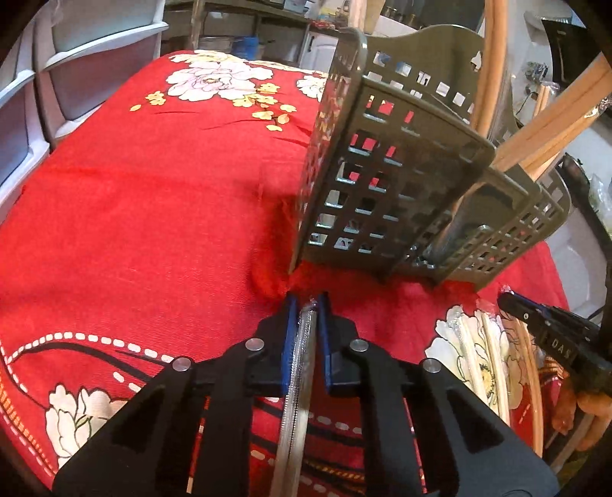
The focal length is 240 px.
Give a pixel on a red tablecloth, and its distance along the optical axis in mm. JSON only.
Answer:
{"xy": [134, 214], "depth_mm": 122}

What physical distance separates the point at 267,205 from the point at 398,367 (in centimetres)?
12.5

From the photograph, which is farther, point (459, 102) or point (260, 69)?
point (260, 69)

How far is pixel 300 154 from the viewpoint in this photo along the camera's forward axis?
200mm

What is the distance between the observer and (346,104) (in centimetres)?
6.2

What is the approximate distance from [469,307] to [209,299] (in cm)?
18.3

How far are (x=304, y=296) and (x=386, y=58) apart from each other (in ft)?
0.47

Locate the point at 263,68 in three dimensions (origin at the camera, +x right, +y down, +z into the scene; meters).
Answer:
(-0.070, -0.290, 0.307)

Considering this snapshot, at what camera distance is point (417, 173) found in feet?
0.27

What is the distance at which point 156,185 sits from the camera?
0.457 ft

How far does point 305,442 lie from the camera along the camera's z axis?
3.04 inches

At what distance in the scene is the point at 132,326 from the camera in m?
0.09

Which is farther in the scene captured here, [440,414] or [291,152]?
[291,152]

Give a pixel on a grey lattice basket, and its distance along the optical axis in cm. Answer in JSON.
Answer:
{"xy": [402, 184], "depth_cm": 8.8}

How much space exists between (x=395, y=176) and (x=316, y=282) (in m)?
0.07

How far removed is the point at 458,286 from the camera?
0.514 feet

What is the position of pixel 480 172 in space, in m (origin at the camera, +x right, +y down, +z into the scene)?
(0.073, -0.030, 0.075)

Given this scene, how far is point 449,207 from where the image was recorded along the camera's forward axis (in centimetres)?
9.5

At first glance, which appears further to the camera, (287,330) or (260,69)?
(260,69)
